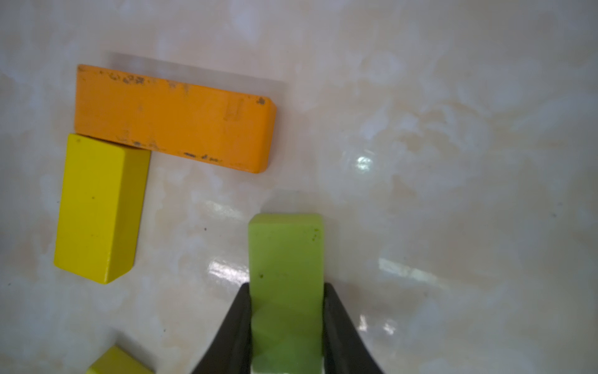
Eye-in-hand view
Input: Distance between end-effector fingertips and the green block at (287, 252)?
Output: 2.9 centimeters.
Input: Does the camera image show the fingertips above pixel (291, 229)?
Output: No.
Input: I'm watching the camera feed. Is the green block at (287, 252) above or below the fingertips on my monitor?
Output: Above.
